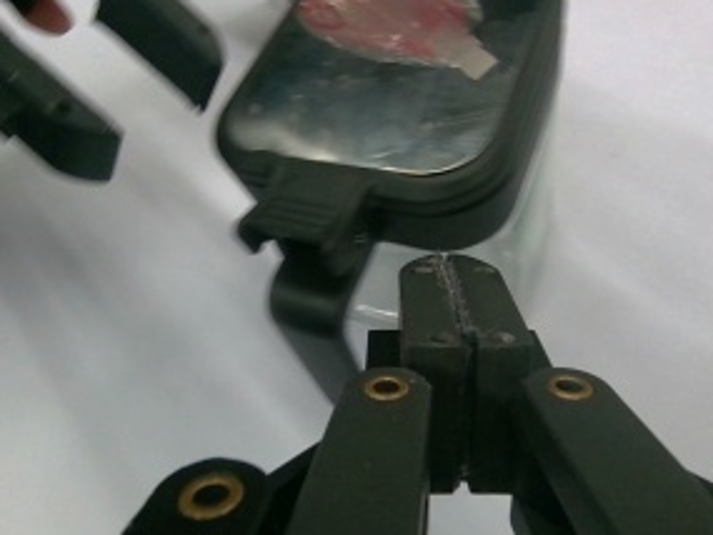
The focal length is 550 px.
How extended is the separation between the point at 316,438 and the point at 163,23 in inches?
5.11

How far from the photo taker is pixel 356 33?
0.120 metres

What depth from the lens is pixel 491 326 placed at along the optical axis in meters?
0.080

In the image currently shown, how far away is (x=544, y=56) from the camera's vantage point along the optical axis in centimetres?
11.2

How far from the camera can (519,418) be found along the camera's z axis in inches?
2.78

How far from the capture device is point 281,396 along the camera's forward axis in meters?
0.191

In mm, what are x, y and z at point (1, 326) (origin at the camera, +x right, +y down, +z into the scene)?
(-156, 26, 252)

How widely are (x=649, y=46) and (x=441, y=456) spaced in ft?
0.715

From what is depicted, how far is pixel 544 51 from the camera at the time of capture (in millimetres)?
111

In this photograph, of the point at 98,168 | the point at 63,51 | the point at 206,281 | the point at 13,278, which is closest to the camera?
the point at 98,168

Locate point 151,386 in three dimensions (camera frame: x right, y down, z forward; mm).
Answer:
(-76, 45, 210)

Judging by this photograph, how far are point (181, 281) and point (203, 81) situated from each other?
10.0 cm

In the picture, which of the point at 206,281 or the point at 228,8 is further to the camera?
the point at 228,8

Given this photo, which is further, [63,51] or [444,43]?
[63,51]

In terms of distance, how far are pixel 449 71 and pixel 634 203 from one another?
119mm

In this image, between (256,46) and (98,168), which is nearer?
(98,168)

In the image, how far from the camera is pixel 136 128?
0.293 meters

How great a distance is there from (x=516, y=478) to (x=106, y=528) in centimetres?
16.5

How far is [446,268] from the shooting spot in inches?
4.07

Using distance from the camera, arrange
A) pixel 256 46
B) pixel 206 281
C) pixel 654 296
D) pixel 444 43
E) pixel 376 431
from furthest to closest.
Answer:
1. pixel 256 46
2. pixel 206 281
3. pixel 654 296
4. pixel 444 43
5. pixel 376 431

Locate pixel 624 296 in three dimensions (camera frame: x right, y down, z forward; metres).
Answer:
(0.087, 0.009, 0.171)

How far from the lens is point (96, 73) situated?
33.1 centimetres

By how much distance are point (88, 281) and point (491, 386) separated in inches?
8.70
